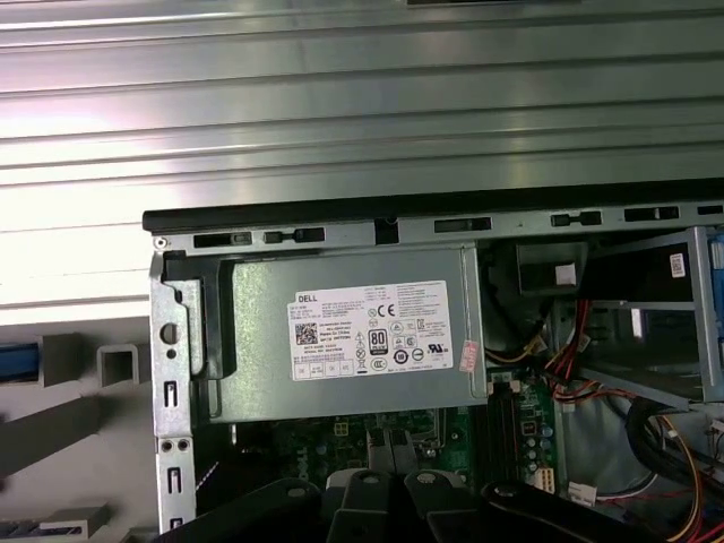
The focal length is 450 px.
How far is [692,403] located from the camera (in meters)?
0.225

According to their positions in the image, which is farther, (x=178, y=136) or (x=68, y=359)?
(x=178, y=136)

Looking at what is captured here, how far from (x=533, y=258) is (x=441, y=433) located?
186 millimetres

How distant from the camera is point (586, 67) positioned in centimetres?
39.0

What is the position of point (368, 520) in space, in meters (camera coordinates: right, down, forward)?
(0.001, 0.048, 0.087)

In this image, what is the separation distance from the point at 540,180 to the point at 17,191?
0.446 metres

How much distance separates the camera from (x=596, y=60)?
0.391 meters

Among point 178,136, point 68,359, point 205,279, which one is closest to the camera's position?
point 205,279

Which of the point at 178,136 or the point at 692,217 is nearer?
the point at 692,217

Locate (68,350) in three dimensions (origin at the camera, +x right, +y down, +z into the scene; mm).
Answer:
(-232, 58, 350)

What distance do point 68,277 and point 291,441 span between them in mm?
231

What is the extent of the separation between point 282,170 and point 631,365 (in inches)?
12.18

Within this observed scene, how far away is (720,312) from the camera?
21.6cm

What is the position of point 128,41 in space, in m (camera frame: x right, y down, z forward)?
(-0.202, -0.204, 0.383)

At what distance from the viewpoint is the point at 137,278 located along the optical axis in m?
0.373

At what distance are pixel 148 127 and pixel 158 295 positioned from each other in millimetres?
243

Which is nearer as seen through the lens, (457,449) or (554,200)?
(554,200)

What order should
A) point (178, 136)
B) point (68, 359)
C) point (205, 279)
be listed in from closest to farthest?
point (205, 279) → point (68, 359) → point (178, 136)

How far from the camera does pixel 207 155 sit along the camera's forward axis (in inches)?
14.93

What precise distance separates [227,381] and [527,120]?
0.329 meters

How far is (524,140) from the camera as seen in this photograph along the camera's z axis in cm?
38.6

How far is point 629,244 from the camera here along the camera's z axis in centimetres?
27.3

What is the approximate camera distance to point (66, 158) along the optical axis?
1.236 feet
